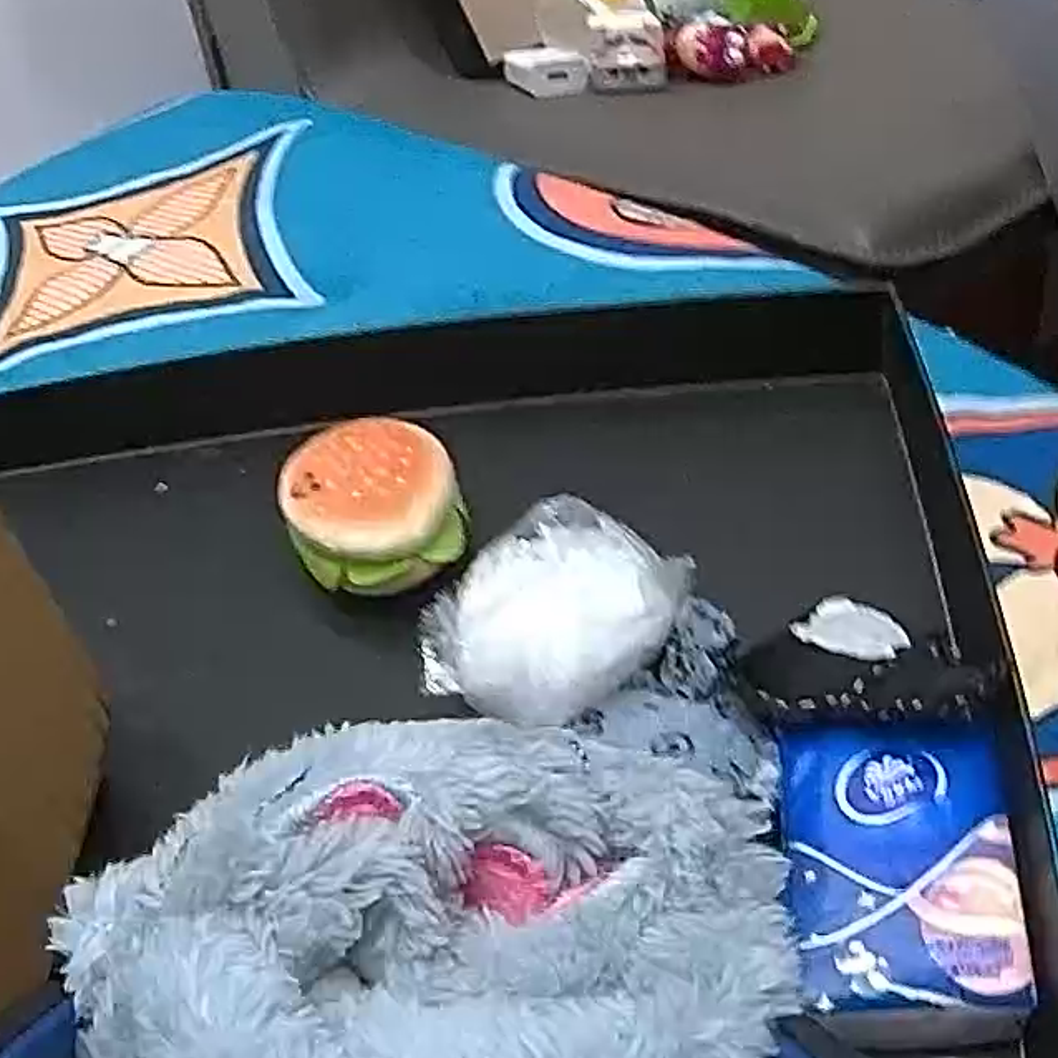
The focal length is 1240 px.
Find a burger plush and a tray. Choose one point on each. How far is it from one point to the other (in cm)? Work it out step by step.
Burger plush: at (367, 490), depth ≈ 33.9 cm
Tray: at (771, 436), depth ≈ 36.3 cm
Offset across the image ≈ 12.5 cm
Depth offset = 36.3 − 33.9 = 2.4 cm
Distance = √(offset across the image² + depth offset²) = √(12.5² + 2.4²) = 12.7 cm
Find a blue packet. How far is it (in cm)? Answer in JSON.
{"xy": [891, 818], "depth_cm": 24.9}
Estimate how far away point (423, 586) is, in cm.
35.5
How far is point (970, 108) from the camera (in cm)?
57.8
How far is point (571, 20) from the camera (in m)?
0.677
